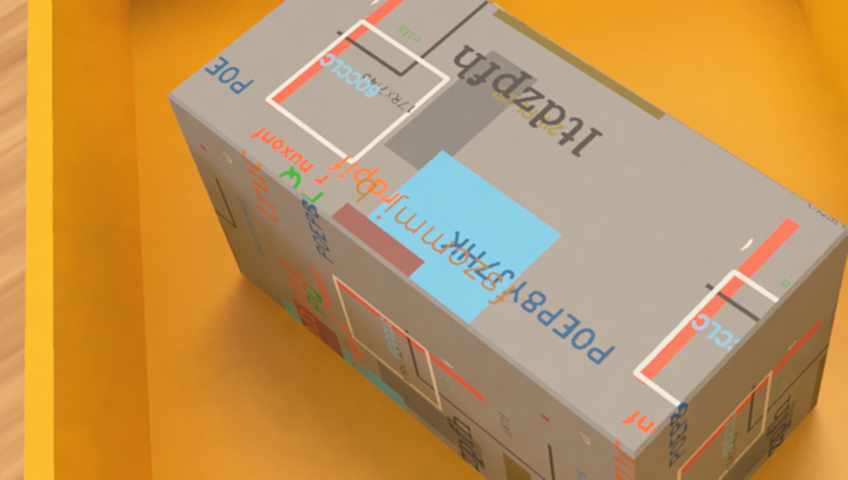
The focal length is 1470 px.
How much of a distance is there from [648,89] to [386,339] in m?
0.120

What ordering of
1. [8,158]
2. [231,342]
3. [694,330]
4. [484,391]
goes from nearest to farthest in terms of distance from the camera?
1. [694,330]
2. [484,391]
3. [231,342]
4. [8,158]

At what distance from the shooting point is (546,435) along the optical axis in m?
0.288

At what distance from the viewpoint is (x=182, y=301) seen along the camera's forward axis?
380mm

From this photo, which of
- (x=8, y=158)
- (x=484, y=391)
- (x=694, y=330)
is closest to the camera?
(x=694, y=330)

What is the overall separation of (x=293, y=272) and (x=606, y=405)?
0.103 m

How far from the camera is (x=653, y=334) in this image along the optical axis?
27.4cm

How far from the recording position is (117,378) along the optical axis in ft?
1.108

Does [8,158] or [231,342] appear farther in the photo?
[8,158]

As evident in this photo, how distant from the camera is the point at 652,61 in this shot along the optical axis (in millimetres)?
406

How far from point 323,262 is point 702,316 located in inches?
3.45

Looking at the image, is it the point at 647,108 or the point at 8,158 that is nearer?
the point at 647,108

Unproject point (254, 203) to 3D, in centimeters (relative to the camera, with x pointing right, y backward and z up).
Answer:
(-3.8, -32.9, 0.8)

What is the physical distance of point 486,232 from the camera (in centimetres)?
29.1

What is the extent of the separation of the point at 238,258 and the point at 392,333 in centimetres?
7.0

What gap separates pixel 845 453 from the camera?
13.16 inches

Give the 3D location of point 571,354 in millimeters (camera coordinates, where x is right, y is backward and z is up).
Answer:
(27, -273, -21)

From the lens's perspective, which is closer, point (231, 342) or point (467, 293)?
point (467, 293)

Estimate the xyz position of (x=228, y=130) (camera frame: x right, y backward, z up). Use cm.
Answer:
(-4.2, -31.4, 2.3)

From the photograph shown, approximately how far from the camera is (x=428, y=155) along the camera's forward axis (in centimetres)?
30.4

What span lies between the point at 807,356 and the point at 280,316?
13.4 centimetres

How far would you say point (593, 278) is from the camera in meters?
0.282

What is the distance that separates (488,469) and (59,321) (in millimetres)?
102
